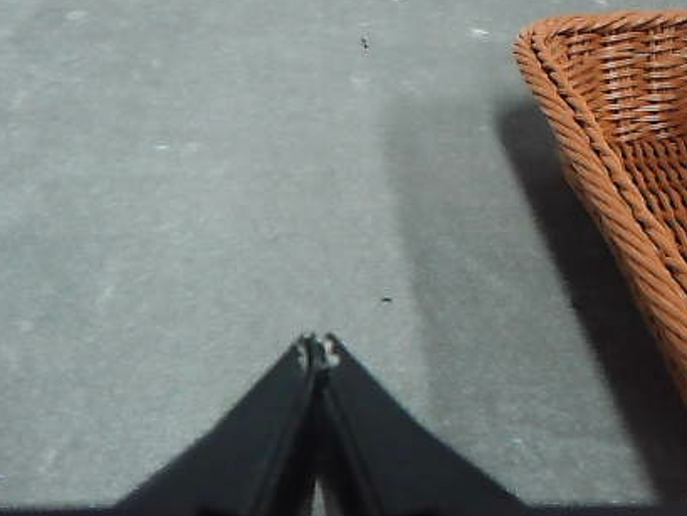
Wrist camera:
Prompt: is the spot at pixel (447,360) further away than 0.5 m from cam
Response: Nope.

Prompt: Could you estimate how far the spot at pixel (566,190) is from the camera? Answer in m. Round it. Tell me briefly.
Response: I'd say 0.36 m.

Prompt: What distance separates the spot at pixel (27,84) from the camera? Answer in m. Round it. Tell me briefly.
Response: Roughly 0.45 m from the viewpoint.

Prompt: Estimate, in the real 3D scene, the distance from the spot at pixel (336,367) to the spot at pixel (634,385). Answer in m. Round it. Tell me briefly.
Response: Just about 0.19 m.

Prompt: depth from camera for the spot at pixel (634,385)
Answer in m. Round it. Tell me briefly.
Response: Approximately 0.27 m.

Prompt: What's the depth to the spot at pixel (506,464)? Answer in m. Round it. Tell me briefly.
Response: 0.25 m, roughly.

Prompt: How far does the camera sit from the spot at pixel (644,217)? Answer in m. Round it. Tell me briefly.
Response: Close to 0.24 m.

